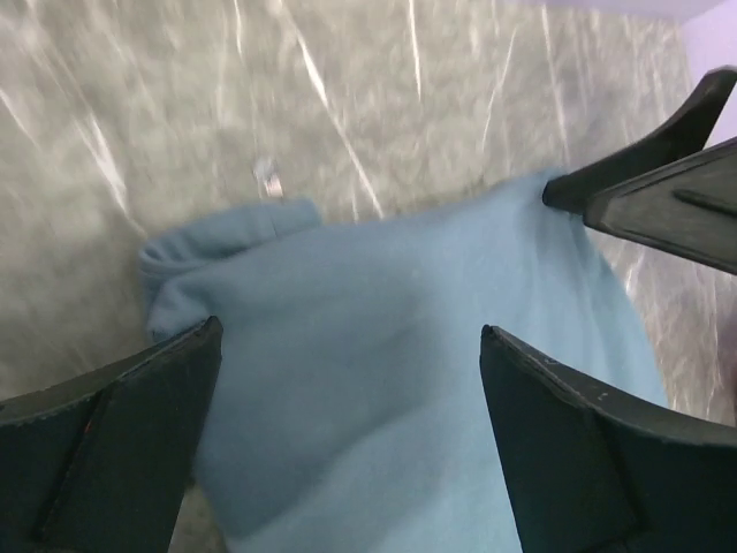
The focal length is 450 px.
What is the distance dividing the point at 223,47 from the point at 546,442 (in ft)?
0.59

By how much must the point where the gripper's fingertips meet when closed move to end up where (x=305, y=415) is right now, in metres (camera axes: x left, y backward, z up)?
(0.016, -0.013, -0.031)

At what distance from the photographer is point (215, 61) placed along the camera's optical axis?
177 mm

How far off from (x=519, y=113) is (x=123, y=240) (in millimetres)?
259

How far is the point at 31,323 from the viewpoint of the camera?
0.13m

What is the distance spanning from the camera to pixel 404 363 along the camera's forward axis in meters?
0.19

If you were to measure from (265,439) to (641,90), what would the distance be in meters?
0.48

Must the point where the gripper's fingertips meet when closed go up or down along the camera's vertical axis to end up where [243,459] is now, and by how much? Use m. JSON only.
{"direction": "down", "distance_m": 0.042}

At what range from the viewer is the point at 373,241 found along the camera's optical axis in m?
0.19

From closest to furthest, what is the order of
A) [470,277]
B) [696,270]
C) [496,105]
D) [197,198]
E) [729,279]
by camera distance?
[197,198] < [470,277] < [496,105] < [696,270] < [729,279]

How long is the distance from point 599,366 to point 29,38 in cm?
30.8

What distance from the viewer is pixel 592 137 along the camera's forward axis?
36.1 centimetres

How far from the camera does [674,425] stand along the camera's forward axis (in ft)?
0.23

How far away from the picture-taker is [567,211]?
282 mm

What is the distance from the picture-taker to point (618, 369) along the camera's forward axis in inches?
10.98

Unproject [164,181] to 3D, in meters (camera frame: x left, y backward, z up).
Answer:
(0.072, -0.159, 0.035)

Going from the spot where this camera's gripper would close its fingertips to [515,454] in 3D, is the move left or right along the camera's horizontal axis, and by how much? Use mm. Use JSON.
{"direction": "right", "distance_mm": 44}

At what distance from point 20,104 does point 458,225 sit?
17.7 centimetres

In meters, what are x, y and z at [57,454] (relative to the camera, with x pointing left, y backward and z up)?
(0.050, -0.072, -0.028)

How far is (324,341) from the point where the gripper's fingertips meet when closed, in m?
0.02

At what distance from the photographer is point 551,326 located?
0.839 feet

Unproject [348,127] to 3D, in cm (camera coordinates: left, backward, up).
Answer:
(0.9, -21.3, 7.2)

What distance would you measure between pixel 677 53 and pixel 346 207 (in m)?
0.54

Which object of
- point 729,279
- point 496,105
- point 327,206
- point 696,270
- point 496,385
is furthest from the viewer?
point 729,279

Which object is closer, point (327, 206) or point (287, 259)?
point (287, 259)

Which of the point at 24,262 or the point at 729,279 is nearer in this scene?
the point at 24,262

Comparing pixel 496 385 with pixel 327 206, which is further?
pixel 327 206
